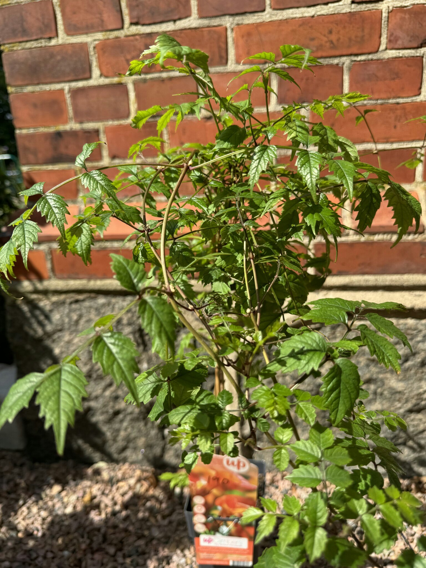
Operator: I'm curious how wide the serrated green leaf @ x=60, y=399 is. Round it. Answer in a sentence.
Robot: I'd estimate 4 cm.
Operator: In person, which is bigger, the serrated green leaf @ x=60, y=399 or the single red brick @ x=313, y=34? Tell me briefly.
Robot: Probably the single red brick.
Operator: the depth at the single red brick @ x=313, y=34? Round it. Tell me briefly.
Robot: Around 90 cm.
